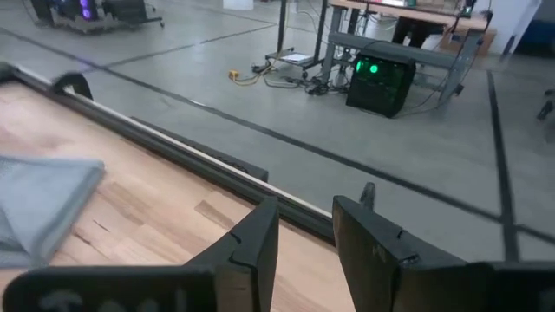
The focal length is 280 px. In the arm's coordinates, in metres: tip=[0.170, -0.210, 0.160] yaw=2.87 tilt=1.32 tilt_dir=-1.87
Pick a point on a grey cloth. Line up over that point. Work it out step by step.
Grey cloth: pixel (47, 185)
Where the gripper would land: below the image
Error right in the image ≈ -0.265 m
Error up in the image ≈ 0.170 m
Image right, in the arm's axes = (cos(yaw), sin(yaw)) = (cos(2.87), sin(2.87)) = (-0.963, 0.268)
Image up, in the arm's axes = (-sin(yaw), cos(yaw)) = (-0.268, -0.963)
Move = error right × image right + error up × image up = -0.265 × (-0.963, 0.268) + 0.170 × (-0.268, -0.963) = (0.210, -0.235) m
Target = tip + move = (0.170, -0.210) + (0.210, -0.235) = (0.380, -0.445) m
Length of the move = √(0.210² + (-0.235)²) = 0.315 m
Already lined up (within 0.02 m)? 0.315 ≥ 0.02, so no
